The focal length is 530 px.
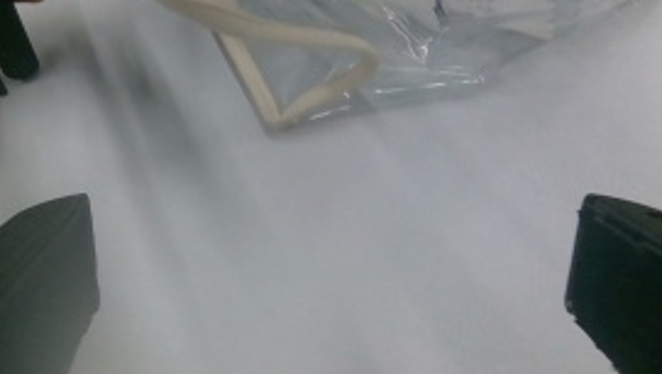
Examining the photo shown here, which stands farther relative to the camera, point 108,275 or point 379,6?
point 379,6

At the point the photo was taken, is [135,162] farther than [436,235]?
Yes

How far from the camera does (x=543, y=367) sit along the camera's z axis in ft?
0.67

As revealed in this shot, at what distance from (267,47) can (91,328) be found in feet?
0.62

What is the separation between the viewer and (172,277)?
246 millimetres

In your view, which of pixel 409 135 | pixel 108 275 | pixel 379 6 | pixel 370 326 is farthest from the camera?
pixel 379 6

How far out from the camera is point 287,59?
12.49 inches

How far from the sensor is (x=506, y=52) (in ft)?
1.00

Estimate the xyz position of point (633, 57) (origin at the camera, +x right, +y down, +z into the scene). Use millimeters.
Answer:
(159, -69, 293)

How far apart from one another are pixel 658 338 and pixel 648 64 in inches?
10.01

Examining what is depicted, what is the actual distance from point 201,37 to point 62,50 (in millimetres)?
103

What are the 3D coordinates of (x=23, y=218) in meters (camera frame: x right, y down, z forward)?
(-0.048, 0.005, 0.078)

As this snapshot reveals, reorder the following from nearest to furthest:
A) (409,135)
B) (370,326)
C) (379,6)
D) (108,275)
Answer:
1. (370,326)
2. (108,275)
3. (409,135)
4. (379,6)

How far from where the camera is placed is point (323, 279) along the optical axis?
0.775 feet

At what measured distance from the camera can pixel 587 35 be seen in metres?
0.31

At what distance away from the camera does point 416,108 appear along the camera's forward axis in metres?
0.29

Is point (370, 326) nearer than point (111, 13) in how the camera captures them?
Yes

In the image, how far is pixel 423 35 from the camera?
0.32 m

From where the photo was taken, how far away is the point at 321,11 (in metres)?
0.34

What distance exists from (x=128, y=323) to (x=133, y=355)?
0.02 m

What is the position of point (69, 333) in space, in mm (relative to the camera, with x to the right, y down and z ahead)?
(-40, 23, 78)

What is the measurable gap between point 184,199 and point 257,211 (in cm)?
4.1

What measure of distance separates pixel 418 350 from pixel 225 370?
0.08 m
